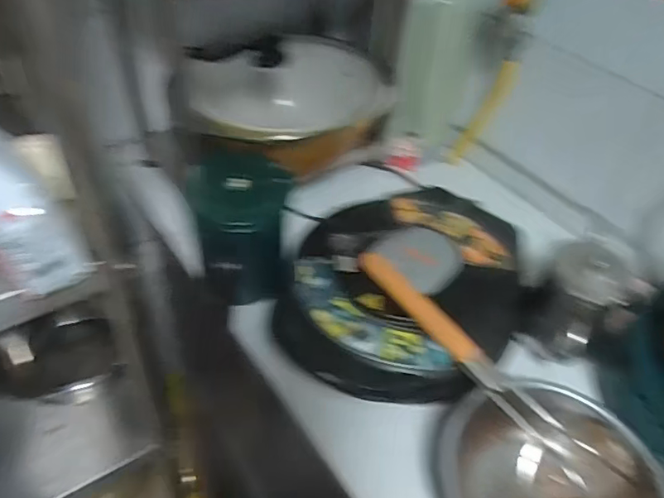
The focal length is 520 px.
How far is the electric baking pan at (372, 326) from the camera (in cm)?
67.6
